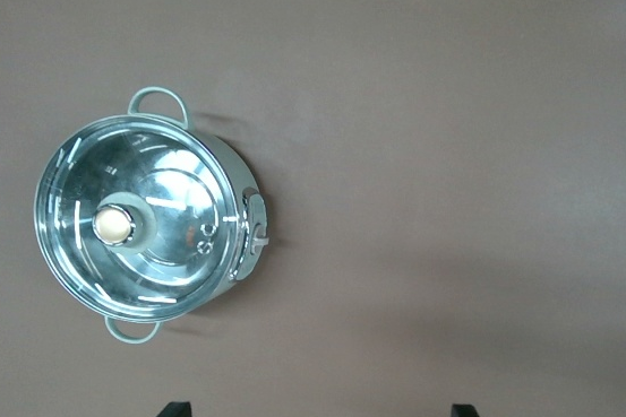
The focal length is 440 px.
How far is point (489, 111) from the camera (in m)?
0.610
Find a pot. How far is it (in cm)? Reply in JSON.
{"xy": [149, 215], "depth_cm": 47.7}
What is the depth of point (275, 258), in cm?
64.8
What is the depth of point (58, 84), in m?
0.615
